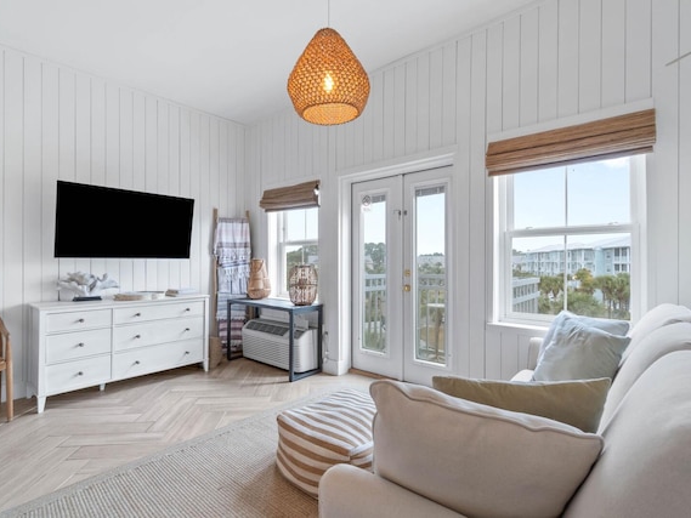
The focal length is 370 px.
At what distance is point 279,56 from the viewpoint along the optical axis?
317 cm

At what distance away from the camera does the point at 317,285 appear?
3.87 meters

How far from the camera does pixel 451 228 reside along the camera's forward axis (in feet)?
9.94

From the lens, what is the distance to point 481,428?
2.37 feet

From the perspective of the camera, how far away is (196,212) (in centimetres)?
431

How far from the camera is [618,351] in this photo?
153cm

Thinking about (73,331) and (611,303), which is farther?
(73,331)

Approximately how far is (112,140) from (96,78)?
56 centimetres

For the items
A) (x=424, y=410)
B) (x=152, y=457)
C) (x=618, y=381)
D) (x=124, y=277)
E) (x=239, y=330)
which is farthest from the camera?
(x=239, y=330)

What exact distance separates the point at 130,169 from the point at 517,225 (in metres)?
3.67

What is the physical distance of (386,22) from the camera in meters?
2.70

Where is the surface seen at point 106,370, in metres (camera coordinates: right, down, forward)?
(-2.00, 0.94, 3.20)

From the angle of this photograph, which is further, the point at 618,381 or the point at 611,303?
the point at 611,303

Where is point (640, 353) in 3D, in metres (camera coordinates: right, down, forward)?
(0.96, 0.31, 1.17)

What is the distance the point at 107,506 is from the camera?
1.76 meters

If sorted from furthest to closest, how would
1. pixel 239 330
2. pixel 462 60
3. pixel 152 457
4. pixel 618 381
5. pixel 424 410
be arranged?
pixel 239 330 → pixel 462 60 → pixel 152 457 → pixel 618 381 → pixel 424 410

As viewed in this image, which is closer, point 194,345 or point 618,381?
point 618,381

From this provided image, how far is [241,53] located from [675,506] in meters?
3.60

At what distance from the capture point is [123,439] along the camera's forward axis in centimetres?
243

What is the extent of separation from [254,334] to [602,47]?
3.86 meters

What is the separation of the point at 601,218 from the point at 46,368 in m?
4.09

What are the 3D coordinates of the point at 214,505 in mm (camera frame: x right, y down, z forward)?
(-604, 1141, 1744)

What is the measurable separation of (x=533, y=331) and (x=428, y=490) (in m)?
1.98
